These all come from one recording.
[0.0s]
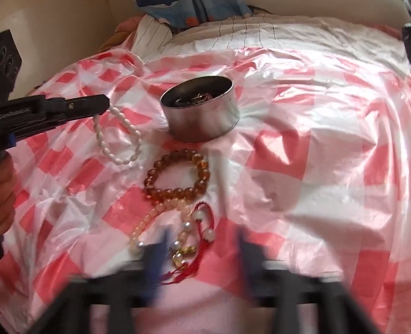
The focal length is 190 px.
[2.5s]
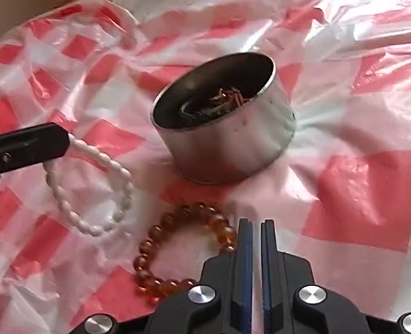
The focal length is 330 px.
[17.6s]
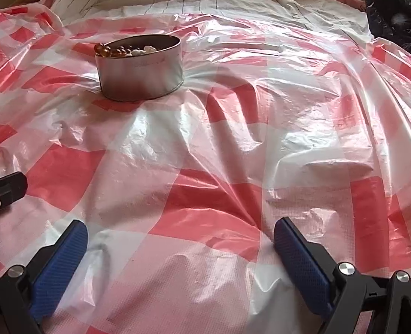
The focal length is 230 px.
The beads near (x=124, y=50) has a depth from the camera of 21.3 cm.
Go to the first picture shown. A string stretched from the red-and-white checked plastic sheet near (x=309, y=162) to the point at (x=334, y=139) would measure 4.2 cm.
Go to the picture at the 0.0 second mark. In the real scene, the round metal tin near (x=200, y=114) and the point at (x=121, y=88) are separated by 25.1 cm, point to point.
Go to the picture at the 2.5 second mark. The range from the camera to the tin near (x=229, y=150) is 20.7 cm.
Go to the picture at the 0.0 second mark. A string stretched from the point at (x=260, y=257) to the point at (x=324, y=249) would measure 5.6 cm.
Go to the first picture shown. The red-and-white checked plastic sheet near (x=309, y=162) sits 15.0 cm from the camera.
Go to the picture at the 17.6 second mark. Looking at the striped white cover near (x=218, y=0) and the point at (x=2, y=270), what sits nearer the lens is the point at (x=2, y=270).
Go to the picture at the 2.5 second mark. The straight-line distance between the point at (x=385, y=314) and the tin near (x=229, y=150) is 13.4 cm.
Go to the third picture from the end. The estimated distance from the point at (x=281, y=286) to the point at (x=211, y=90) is 25.5 cm.
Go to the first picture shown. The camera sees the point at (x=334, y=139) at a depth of 15.3 cm.
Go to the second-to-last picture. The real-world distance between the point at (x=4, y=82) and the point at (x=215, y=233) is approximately 43.3 cm.
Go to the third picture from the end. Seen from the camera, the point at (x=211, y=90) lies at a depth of 25.9 cm.
